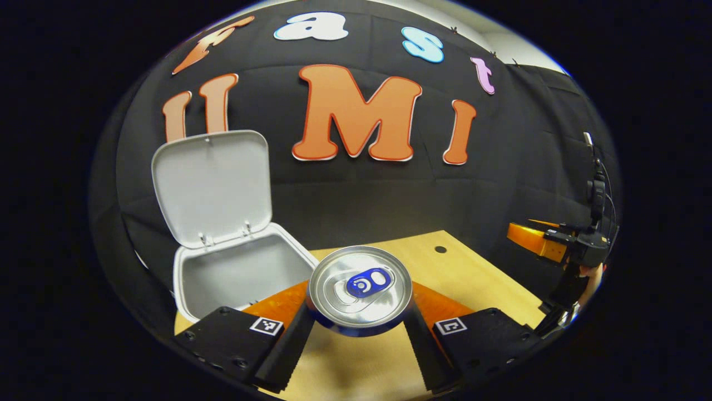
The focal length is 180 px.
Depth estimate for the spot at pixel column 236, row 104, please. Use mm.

approx. 313 mm

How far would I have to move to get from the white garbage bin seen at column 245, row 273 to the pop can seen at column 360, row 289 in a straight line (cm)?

approx. 35.2 cm

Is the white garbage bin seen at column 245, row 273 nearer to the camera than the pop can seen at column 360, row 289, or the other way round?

the pop can

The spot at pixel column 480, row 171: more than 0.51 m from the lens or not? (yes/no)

yes

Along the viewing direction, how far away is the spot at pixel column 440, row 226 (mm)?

approx. 815 mm

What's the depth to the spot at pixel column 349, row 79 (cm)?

approx. 36.6 cm

